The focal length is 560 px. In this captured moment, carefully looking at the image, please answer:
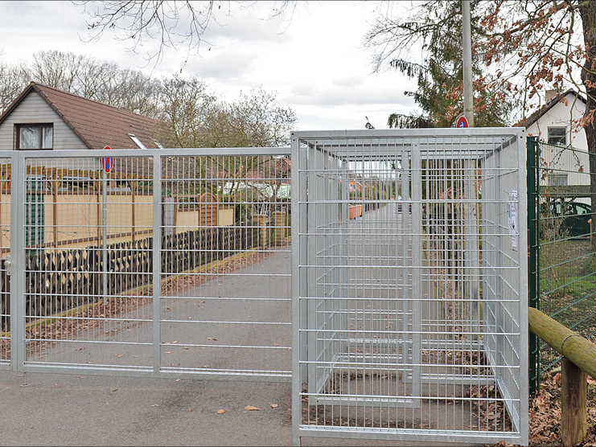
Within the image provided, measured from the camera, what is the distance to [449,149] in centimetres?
564

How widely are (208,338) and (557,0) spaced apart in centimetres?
891

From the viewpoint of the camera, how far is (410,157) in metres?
5.39

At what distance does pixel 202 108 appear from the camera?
19512 mm

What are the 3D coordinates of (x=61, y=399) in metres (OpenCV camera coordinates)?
(-2.29, 1.71, 5.65)

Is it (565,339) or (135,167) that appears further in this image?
(135,167)

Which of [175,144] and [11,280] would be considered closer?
[11,280]

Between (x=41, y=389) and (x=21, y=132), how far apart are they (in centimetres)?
2225

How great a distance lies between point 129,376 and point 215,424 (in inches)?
63.8

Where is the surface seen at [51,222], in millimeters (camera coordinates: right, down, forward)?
(-2831, -14, 6720)

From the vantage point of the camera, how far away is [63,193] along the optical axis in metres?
6.58

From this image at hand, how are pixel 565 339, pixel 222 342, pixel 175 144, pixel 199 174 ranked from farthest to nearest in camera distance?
pixel 175 144 → pixel 222 342 → pixel 199 174 → pixel 565 339

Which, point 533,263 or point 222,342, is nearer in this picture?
point 533,263

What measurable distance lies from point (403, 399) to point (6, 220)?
500 centimetres

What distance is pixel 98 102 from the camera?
2720 cm

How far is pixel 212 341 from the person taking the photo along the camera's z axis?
24.9 ft

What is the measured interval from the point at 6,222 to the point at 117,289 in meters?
1.60

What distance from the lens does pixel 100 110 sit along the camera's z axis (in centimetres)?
2693

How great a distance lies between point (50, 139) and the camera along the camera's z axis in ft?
82.0

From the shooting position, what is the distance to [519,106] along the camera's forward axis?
34.3ft

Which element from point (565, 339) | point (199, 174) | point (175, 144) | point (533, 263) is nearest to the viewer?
point (565, 339)

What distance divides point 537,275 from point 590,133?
21.9 feet

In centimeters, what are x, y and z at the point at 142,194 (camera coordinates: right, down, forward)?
(-177, -33, 661)
